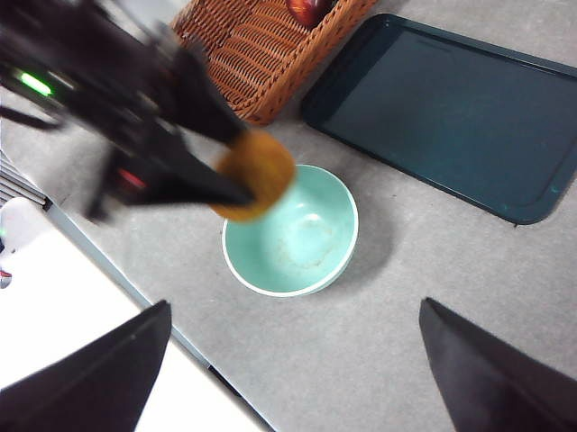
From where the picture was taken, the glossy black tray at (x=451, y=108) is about 15.7 in away.
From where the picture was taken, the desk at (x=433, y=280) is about 13.4 in away.
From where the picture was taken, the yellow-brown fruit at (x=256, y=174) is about 10.3 in away.
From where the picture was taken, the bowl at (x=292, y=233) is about 15.6 in away.
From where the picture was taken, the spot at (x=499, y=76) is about 15.6 in away.
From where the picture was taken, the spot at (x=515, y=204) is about 13.5 in away.
